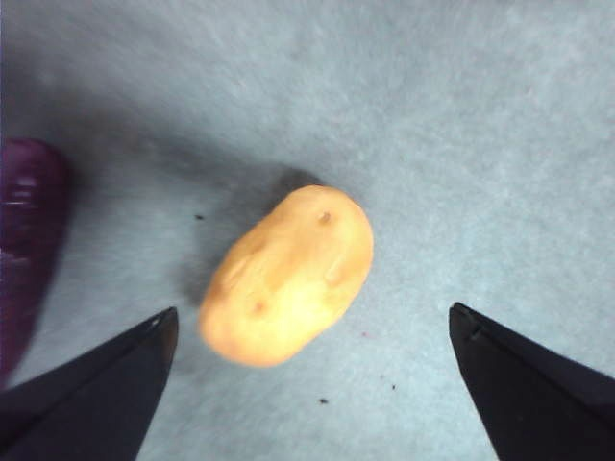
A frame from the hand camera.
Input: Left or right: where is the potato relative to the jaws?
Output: Left.
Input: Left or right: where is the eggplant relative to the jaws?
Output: Left.
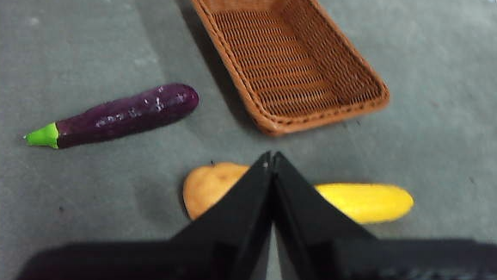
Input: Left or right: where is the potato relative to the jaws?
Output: Left.
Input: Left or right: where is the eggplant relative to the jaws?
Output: Left.
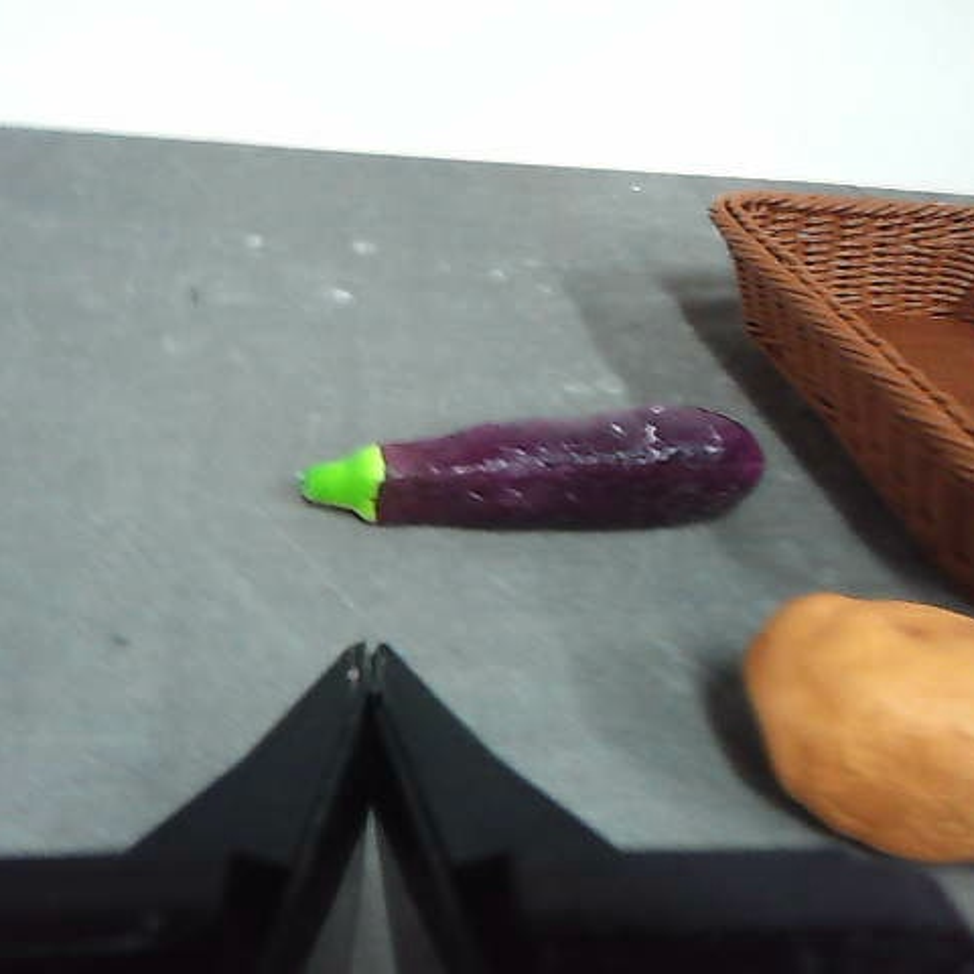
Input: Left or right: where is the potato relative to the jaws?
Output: Right.
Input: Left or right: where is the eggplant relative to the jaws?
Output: Right.
